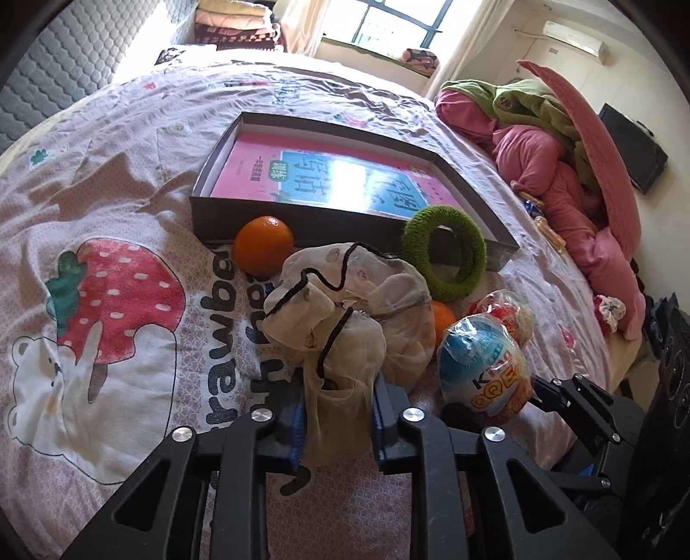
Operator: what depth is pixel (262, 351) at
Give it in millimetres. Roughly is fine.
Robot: About 136 millimetres.
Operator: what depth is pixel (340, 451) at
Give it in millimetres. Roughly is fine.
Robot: About 97 millimetres.
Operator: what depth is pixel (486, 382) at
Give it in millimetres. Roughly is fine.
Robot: About 115 millimetres.
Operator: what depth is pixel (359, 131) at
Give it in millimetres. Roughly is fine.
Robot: About 326 millimetres.
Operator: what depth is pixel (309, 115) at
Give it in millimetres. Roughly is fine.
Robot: About 390 millimetres.
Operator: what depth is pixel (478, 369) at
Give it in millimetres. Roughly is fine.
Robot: About 118 millimetres.
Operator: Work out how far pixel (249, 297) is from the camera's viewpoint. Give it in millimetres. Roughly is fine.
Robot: About 149 millimetres.
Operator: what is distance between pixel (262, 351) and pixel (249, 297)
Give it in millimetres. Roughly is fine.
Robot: About 34 millimetres.
